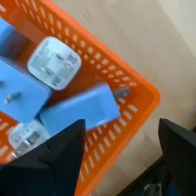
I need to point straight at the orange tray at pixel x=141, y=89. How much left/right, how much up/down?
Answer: 0.6 inches to the right and 0.6 inches up, then it's aligned.
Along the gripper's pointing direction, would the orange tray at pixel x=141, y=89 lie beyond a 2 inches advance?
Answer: no
